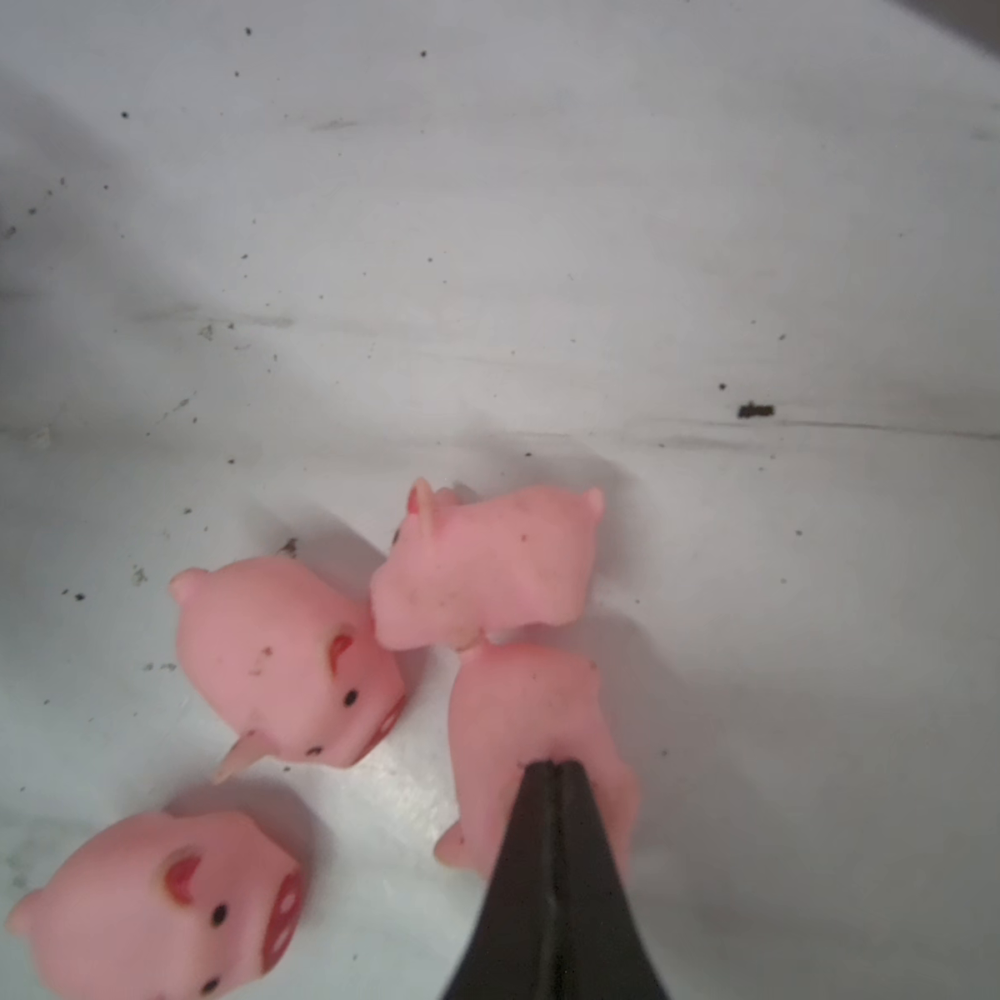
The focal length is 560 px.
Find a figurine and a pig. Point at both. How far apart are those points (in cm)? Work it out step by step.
Figurine: at (489, 567), depth ≈ 10.2 cm
Pig: at (167, 911), depth ≈ 10.1 cm
Offset across the image ≈ 8.3 cm
Depth offset = 10.2 - 10.1 = 0.1 cm
Distance = √(offset across the image² + depth offset²) = √(8.3² + 0.1²) = 8.3 cm
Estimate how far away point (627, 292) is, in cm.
13.4
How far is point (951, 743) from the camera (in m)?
0.115
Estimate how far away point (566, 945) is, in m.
0.060
